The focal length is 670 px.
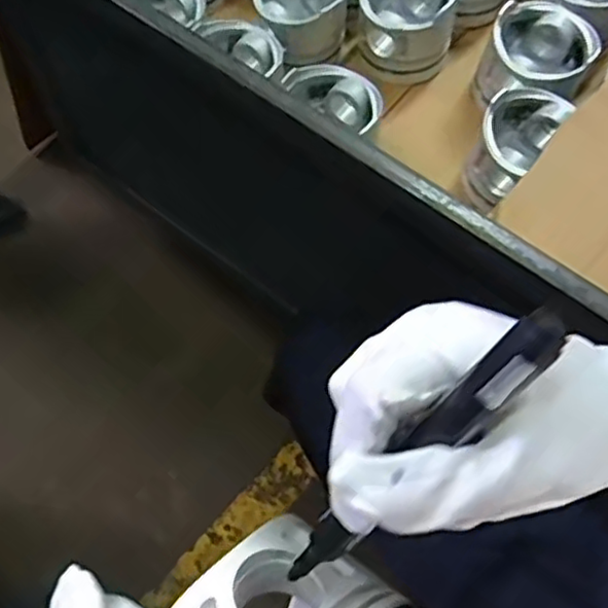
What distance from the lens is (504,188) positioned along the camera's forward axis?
0.670 metres

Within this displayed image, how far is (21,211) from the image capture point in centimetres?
128.6

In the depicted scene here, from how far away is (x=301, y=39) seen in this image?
72.5 centimetres

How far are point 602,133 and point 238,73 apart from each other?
13.44 inches

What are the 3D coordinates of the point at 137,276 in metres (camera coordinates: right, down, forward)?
(-0.346, -0.058, 1.376)

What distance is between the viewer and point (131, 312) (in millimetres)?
1414

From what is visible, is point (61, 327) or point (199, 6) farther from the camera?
point (61, 327)

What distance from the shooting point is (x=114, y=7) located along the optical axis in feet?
1.941

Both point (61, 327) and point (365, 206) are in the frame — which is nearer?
point (365, 206)

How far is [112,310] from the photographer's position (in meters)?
1.410

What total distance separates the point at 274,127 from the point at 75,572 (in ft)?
1.269

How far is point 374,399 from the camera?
0.211 meters

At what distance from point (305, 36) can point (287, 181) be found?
0.704 ft

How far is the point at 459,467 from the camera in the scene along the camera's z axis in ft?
0.693

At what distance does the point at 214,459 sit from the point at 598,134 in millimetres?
725

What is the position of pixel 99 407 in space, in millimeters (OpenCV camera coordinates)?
(-451, 228, 1465)

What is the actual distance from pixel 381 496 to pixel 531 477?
1.94 inches

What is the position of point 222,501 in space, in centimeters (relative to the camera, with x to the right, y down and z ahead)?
(-12.8, 30.9, 106.3)

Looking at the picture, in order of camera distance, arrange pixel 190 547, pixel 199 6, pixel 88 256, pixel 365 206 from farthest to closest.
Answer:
pixel 88 256 > pixel 190 547 > pixel 199 6 > pixel 365 206

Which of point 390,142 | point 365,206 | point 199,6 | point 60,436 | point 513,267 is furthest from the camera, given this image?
point 60,436

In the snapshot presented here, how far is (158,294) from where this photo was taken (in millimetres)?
1394

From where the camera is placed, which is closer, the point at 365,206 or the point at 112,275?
the point at 365,206

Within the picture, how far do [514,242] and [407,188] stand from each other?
0.086 meters
